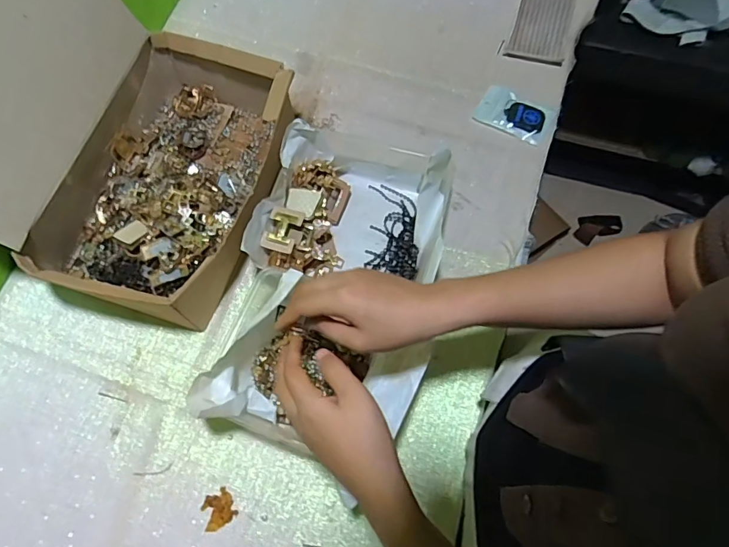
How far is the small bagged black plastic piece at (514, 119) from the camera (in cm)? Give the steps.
Edges: (480, 101), (548, 134)
True span: about 10.5 cm
Span in pixels = sqrt((548 - 480)^2 + (134 - 101)^2) = 76 px
Focal length: about 470 px
Distance = focal length * true span / span in pixels = 470 * 10.5 / 76 = 64.9 cm
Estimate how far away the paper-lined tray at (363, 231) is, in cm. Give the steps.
Edges: (391, 149), (287, 448)
True span: about 35.4 cm
Span in pixels = sqrt((391 - 287)^2 + (448 - 149)^2) = 317 px
Distance = focal length * true span / span in pixels = 470 * 35.4 / 317 = 52.5 cm
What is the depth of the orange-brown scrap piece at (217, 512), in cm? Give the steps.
Edges: (205, 527), (237, 510)
True span: about 3.8 cm
Span in pixels = sqrt((237 - 205)^2 + (527 - 510)^2) = 36 px
Distance = focal length * true span / span in pixels = 470 * 3.8 / 36 = 49.6 cm
